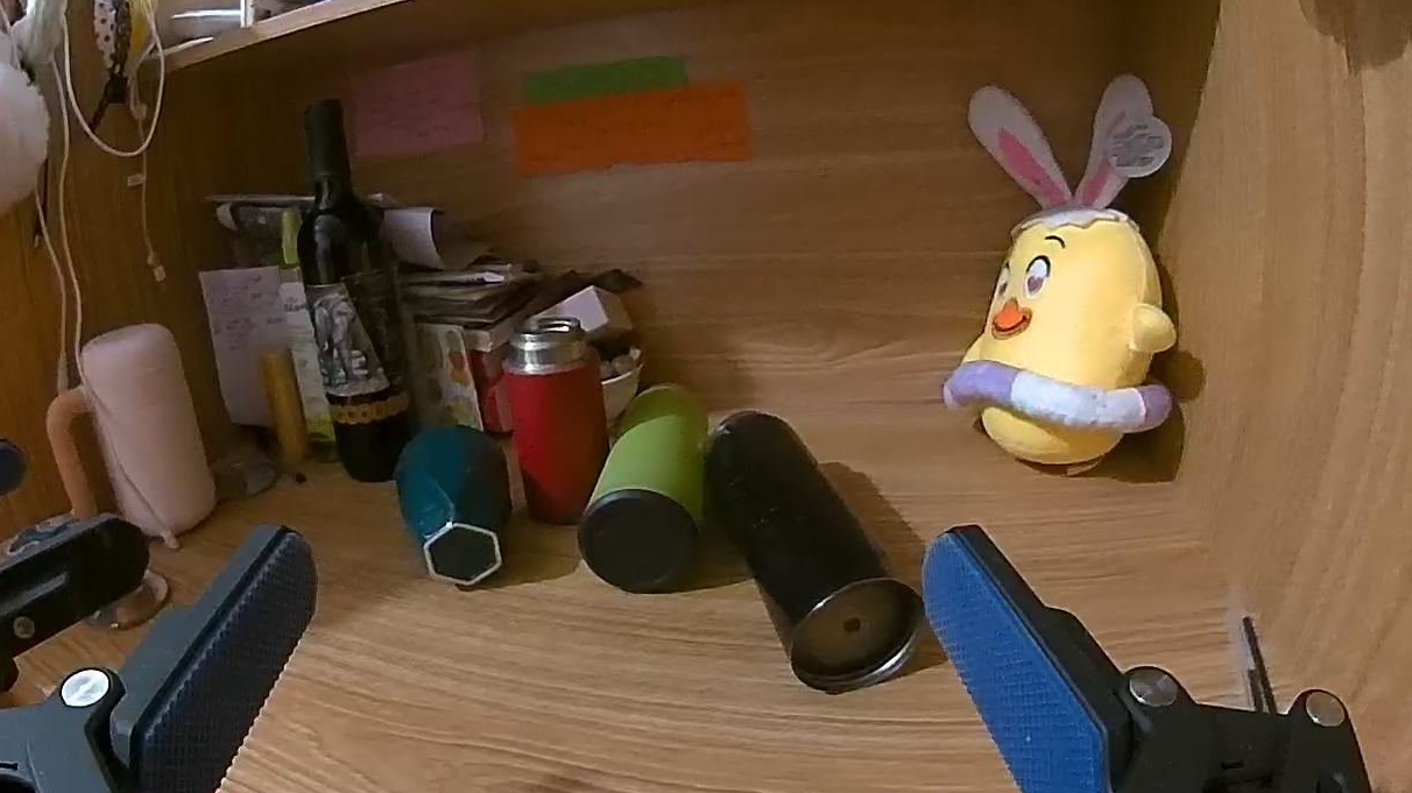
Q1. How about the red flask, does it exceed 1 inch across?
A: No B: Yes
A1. B: Yes

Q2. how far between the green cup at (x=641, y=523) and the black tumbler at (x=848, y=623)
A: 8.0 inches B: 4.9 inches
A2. B: 4.9 inches

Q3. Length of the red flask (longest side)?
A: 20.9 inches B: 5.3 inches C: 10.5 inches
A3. B: 5.3 inches

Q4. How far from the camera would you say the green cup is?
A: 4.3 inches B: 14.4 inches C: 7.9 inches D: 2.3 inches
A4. B: 14.4 inches

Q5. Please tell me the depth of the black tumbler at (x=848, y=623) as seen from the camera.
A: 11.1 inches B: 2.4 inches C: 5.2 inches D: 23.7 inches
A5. A: 11.1 inches

